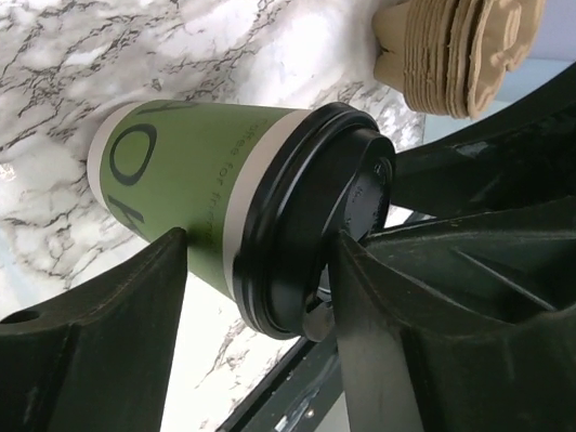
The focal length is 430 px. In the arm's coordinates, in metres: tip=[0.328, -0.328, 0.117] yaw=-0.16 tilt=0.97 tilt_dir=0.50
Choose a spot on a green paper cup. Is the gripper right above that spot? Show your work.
Green paper cup: pixel (214, 170)
Going straight down, the gripper lands at: (256, 239)
Offset right in the image ~ -0.007 m
Offset up in the image ~ 0.025 m
Image right, in the arm's axes = (cos(yaw), sin(yaw)) = (cos(-0.16), sin(-0.16)) = (0.987, -0.159)
Image up, in the arm's axes = (-sin(yaw), cos(yaw)) = (0.159, 0.987)
Move = offset right * image right + offset up * image up = -0.007 * (0.987, -0.159) + 0.025 * (0.159, 0.987) = (-0.003, 0.026) m
Target = tip + move = (0.328, -0.328) + (-0.003, 0.026) = (0.325, -0.302) m
Distance to move = sqrt((-0.003)**2 + 0.026**2) = 0.026 m
Lined up (within 0.02 m)? 0.026 >= 0.02, so no
